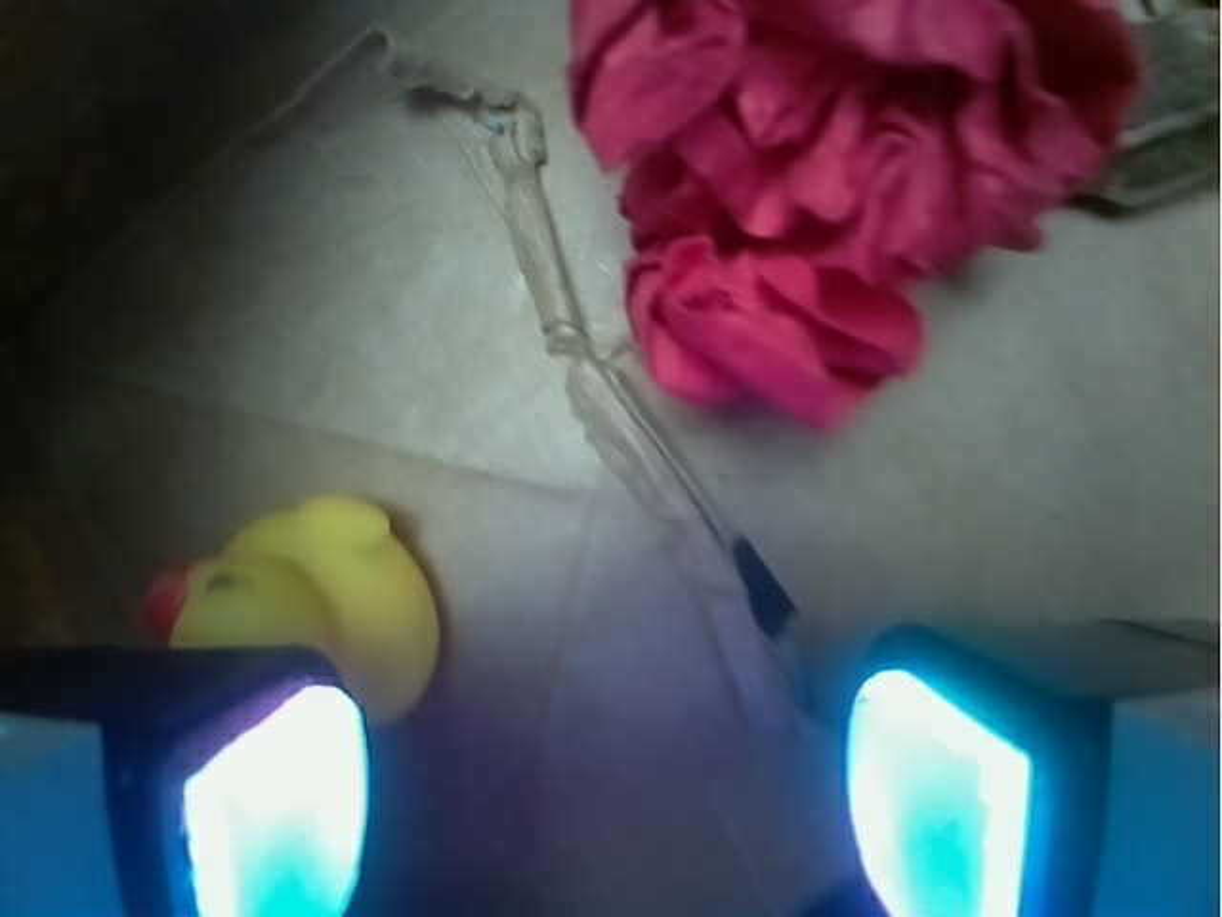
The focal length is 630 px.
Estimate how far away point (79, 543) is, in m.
0.100
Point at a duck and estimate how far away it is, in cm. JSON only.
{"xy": [319, 577], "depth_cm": 8.0}
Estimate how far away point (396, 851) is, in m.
0.097
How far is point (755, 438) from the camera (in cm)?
8.9
